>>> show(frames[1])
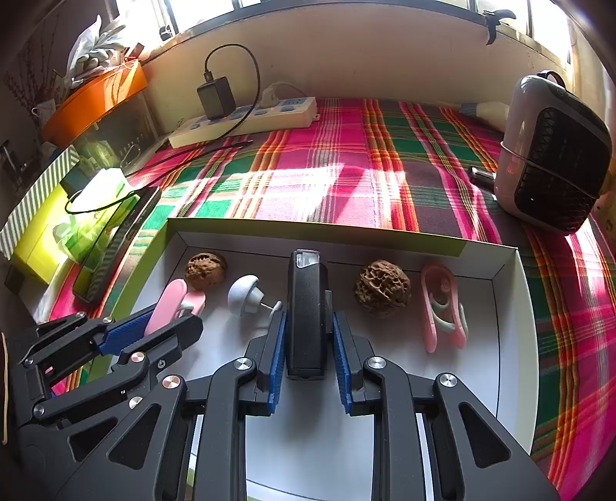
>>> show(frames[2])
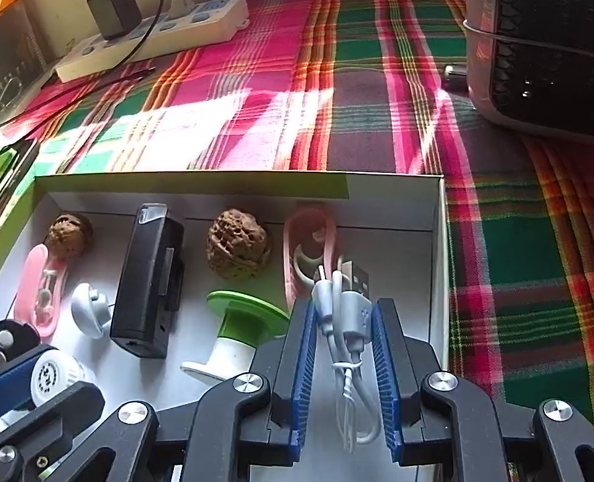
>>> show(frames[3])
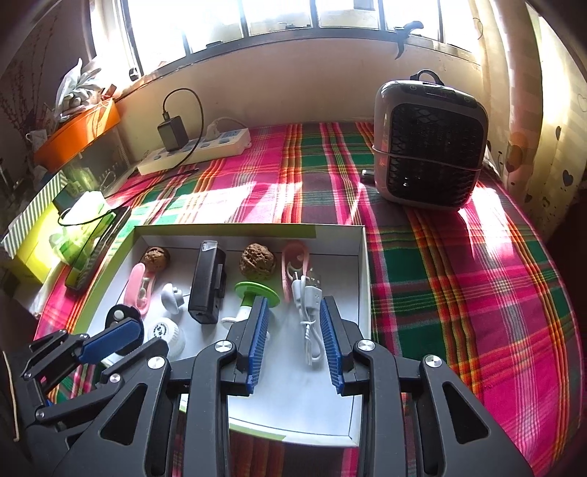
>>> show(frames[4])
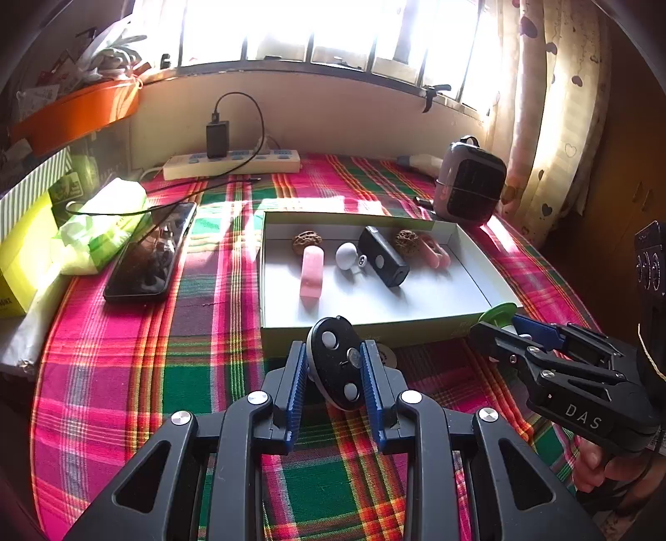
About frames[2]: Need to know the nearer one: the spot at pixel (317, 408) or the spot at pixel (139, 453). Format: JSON {"answer": "spot at pixel (139, 453)"}
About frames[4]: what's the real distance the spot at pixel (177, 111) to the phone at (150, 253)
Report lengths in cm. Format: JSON {"answer_cm": 37.9}
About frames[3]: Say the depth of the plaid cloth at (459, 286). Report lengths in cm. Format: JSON {"answer_cm": 15.2}
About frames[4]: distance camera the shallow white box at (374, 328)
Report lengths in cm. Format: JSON {"answer_cm": 16.3}
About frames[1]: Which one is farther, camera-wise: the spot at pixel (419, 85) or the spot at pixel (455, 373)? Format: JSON {"answer": "spot at pixel (419, 85)"}
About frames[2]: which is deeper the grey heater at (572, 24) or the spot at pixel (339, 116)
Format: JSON {"answer": "spot at pixel (339, 116)"}
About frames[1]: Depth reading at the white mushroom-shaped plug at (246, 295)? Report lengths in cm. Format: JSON {"answer_cm": 12.2}
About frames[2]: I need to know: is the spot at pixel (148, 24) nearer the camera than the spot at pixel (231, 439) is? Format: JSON {"answer": false}
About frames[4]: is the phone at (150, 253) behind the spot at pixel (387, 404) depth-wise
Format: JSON {"answer": true}
